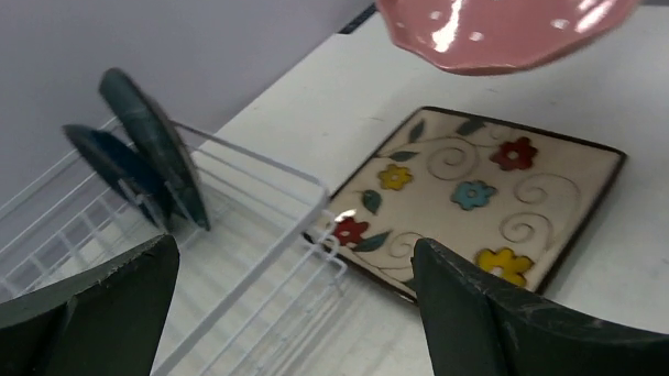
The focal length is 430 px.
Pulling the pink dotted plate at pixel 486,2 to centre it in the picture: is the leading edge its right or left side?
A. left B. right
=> A
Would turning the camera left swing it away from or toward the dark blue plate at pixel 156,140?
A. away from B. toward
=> B
